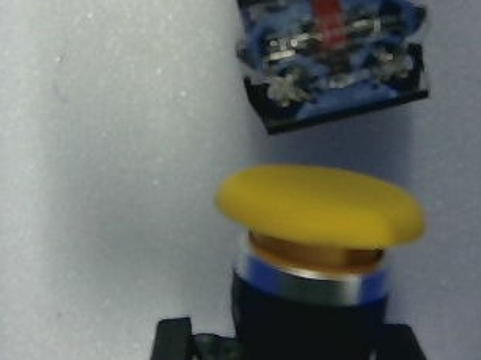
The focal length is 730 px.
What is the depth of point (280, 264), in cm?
12.9
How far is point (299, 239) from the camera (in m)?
0.13
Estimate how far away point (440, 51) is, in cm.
16.8
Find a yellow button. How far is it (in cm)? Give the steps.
Pixel: (294, 203)
Opposite edges: (218, 194), (424, 218)
Span in pixels = sqrt((424 - 218)^2 + (218 - 194)^2) = 207 px
True span ≈ 3.9 cm
Depth = focal length * true span / span in pixels = 730 * 3.9 / 207 = 13.8 cm
